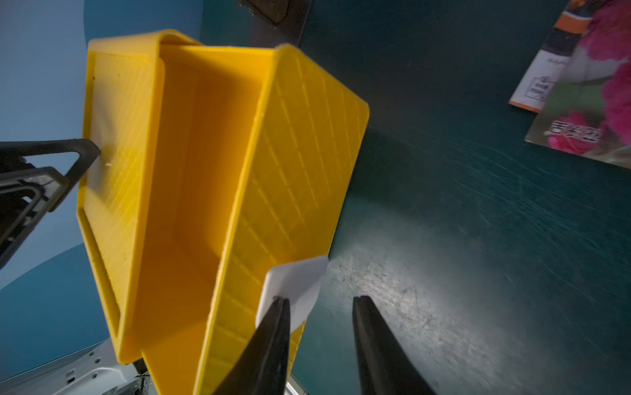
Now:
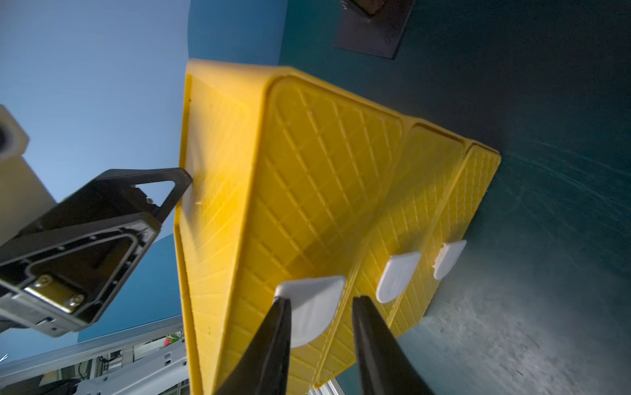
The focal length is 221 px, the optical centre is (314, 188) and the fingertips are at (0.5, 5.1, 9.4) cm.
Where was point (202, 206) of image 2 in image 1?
[113, 176]
